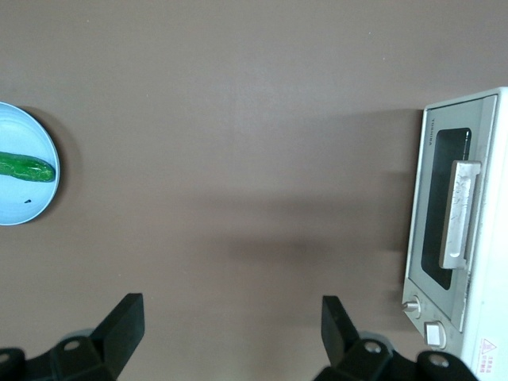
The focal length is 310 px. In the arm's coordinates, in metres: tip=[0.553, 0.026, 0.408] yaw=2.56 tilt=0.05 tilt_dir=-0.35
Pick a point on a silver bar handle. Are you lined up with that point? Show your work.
Silver bar handle: pixel (464, 170)
Where the gripper would land: (264, 188)
Gap right in the image ≈ 0.243 m
Gap up in the image ≈ 0.045 m
Image right, in the arm's axes = (cos(yaw), sin(yaw)) = (cos(2.56), sin(2.56)) = (-0.836, 0.549)
Image up, in the arm's axes = (-sin(yaw), cos(yaw)) = (-0.549, -0.836)
Move = gap right × image right + gap up × image up = 0.243 × (-0.836, 0.549) + 0.045 × (-0.549, -0.836) = (-0.228, 0.096) m
New position = tip + move = (0.553, 0.026) + (-0.228, 0.096) = (0.325, 0.122) m
Length of the move = √((-0.228)² + 0.096²) = 0.247 m
Lined up (within 0.02 m)? 0.247 ≥ 0.02, so no
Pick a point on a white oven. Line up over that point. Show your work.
White oven: pixel (456, 282)
Where the gripper would land: (264, 188)
Gap right in the image ≈ 0.258 m
Gap up in the image ≈ -0.105 m
Image right, in the arm's axes = (cos(yaw), sin(yaw)) = (cos(2.56), sin(2.56)) = (-0.836, 0.549)
Image up, in the arm's axes = (-sin(yaw), cos(yaw)) = (-0.549, -0.836)
Move = gap right × image right + gap up × image up = 0.258 × (-0.836, 0.549) + (-0.105) × (-0.549, -0.836) = (-0.158, 0.229) m
New position = tip + move = (0.553, 0.026) + (-0.158, 0.229) = (0.395, 0.255) m
Length of the move = √((-0.158)² + 0.229²) = 0.278 m
Lined up before moving (within 0.02 m)? 0.278 ≥ 0.02, so no
